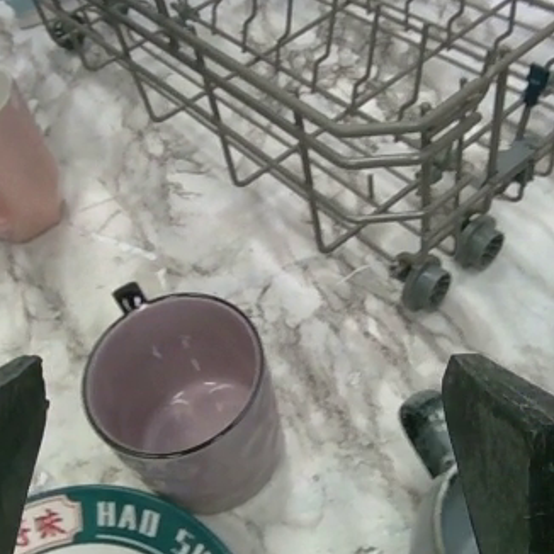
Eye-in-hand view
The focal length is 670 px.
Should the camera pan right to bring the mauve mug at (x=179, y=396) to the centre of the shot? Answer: No.
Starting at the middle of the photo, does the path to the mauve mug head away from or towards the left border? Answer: Towards.
